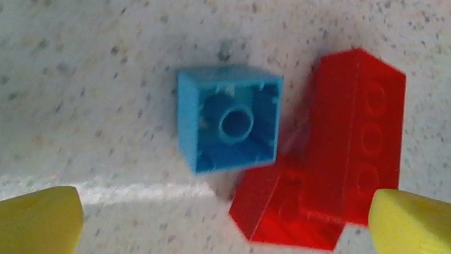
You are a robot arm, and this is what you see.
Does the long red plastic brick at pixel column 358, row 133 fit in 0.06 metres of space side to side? yes
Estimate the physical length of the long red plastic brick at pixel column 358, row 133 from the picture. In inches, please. around 2.5 inches
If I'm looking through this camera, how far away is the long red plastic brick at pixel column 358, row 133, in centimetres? around 12.4 centimetres
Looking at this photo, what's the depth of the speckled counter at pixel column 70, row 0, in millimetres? around 106 millimetres
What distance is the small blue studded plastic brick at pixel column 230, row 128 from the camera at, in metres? around 0.120 metres
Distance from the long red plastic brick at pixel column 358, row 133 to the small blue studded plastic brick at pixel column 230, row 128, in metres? around 0.047 metres
